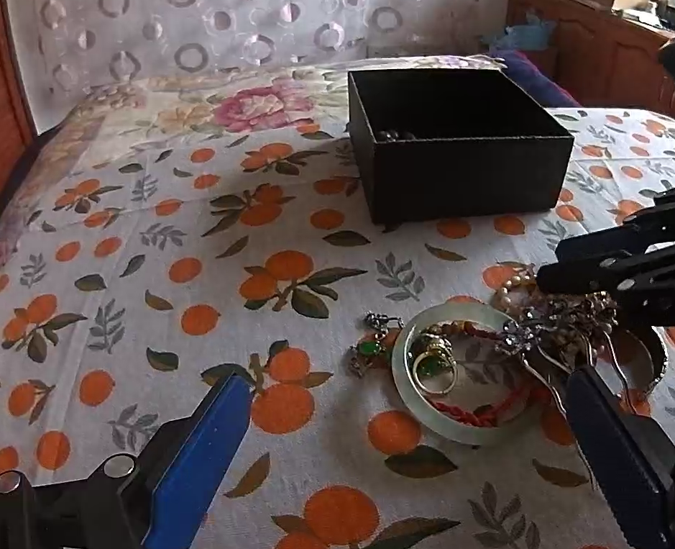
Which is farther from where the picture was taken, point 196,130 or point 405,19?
point 405,19

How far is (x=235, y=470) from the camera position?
16.3 centimetres

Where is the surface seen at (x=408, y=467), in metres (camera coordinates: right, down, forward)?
(0.026, 0.076, 0.160)

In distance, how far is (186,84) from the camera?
3.965ft

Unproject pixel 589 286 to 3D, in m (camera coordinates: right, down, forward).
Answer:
(0.122, 0.007, 0.190)

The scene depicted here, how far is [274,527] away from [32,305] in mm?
205

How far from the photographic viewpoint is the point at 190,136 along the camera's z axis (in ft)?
3.223

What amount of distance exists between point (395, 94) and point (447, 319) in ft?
0.680

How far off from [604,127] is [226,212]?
0.366 m

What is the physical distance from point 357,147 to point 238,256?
0.120 meters

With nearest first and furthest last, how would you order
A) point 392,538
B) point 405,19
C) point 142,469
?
point 142,469
point 392,538
point 405,19

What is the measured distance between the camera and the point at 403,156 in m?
0.235

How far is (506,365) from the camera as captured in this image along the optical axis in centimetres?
19.0

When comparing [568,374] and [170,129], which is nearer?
[568,374]

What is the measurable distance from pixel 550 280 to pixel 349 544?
0.161m

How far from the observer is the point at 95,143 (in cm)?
92.0

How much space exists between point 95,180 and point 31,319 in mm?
154

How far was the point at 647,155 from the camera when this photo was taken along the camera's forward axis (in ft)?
1.081

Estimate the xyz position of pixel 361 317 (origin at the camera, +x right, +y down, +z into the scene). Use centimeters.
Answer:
(1.2, 2.1, 21.8)

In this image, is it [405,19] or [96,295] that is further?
[405,19]

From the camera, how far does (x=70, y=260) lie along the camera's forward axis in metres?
0.262

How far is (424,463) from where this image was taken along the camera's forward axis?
0.161 meters

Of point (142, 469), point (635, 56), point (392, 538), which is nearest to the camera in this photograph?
point (142, 469)
